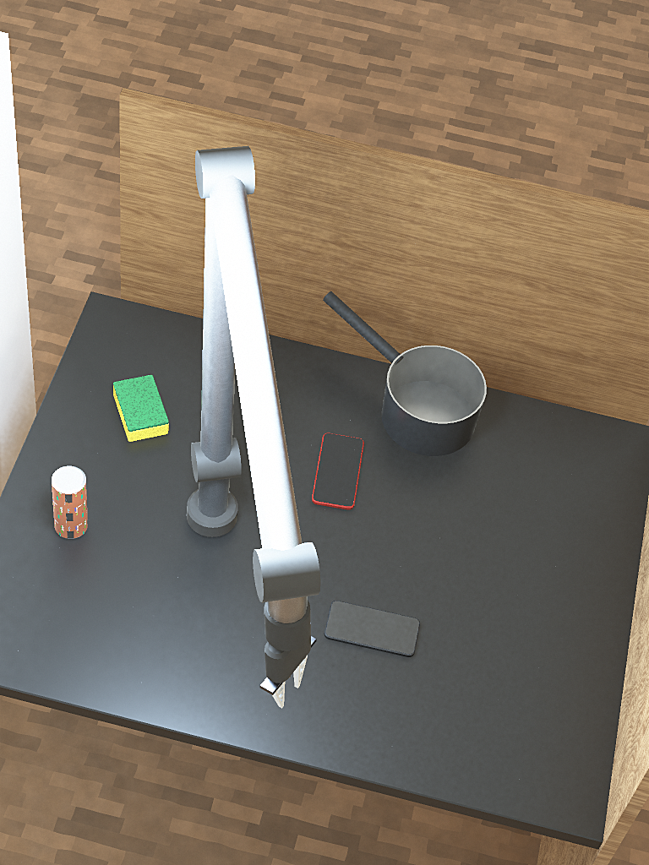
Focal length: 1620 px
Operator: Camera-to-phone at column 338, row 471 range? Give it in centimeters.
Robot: Estimated at 271 centimetres.
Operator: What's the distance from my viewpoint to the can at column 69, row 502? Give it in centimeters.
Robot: Estimated at 250 centimetres.
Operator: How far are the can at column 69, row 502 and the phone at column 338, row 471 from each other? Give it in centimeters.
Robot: Somewhere around 47 centimetres.
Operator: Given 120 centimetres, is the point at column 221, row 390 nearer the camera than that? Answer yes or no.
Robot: No.
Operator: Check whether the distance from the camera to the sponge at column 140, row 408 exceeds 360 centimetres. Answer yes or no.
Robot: No.
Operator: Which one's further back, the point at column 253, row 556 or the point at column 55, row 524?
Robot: The point at column 55, row 524 is the farther one.
